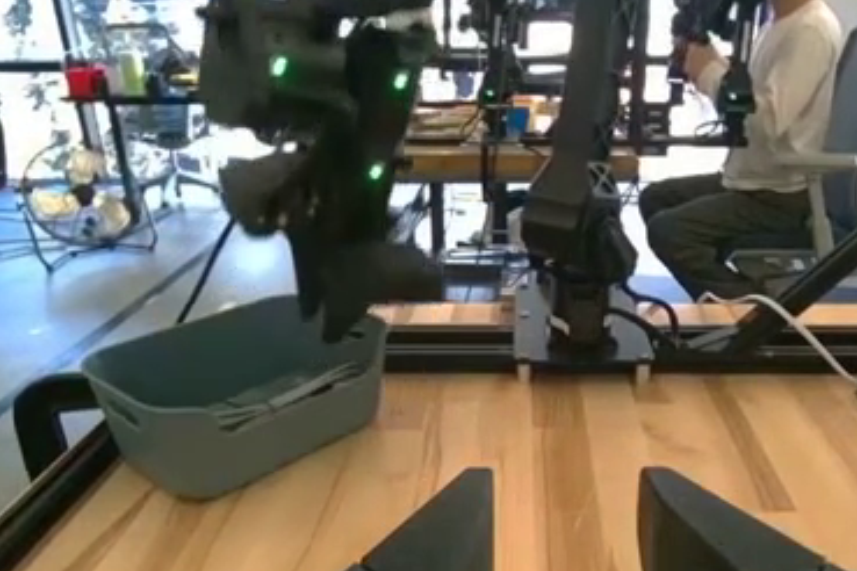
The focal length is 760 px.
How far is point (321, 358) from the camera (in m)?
0.67
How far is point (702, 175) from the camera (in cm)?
222.8
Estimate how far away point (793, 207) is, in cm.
202.5
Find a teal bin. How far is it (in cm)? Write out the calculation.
Position in the image: (226, 435)
Endpoints: (115, 436), (381, 354)
Size in the image = sqrt((381 - 115)^2 + (436 - 354)^2) = 278 px
Actual size: about 19.9 cm
Depth = focal length * actual size / size in the image = 760 * 19.9 / 278 = 54.4 cm
